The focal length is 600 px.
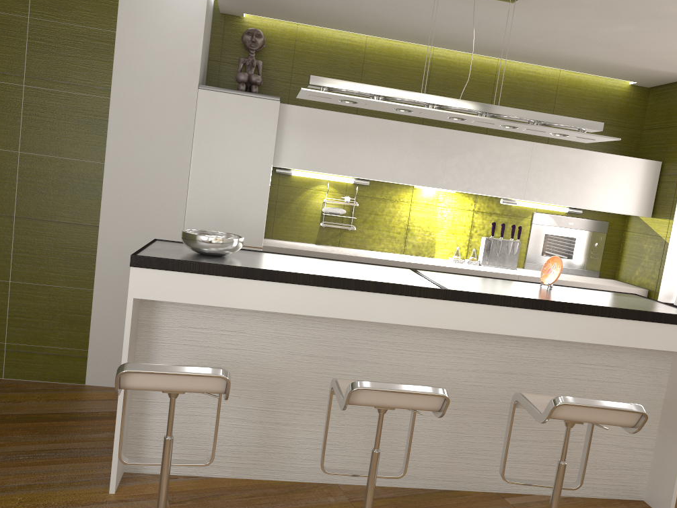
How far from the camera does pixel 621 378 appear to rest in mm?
3319

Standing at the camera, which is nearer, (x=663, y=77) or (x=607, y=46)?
(x=607, y=46)

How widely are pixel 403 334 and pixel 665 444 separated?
163 cm

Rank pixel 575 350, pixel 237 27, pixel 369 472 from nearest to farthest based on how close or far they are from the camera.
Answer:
pixel 369 472
pixel 575 350
pixel 237 27

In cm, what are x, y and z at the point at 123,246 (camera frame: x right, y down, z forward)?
(-142, -5, 395)

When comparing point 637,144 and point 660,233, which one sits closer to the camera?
point 660,233

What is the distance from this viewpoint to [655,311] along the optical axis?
3.11 metres

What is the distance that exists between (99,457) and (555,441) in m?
2.46

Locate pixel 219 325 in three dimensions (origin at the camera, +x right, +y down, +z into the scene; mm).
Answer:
(-593, 358, 2963)

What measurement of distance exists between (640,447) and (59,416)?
3368mm

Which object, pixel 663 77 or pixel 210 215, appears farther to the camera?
pixel 663 77

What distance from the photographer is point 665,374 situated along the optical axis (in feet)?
11.0

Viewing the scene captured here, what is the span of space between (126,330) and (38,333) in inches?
64.0

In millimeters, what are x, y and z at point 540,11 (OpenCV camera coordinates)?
(1132, -1356, 3339)

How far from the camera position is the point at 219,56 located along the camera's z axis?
4.32m

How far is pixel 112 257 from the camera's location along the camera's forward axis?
13.0ft

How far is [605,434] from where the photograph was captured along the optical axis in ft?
11.0

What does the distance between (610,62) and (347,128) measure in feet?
6.26

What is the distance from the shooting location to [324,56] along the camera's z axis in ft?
14.5

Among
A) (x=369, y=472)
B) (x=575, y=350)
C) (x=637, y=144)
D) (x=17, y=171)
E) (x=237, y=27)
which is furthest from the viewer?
(x=637, y=144)

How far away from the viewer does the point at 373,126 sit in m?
4.21

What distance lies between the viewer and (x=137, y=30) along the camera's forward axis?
12.4 ft

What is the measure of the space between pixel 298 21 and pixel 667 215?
3.07 meters
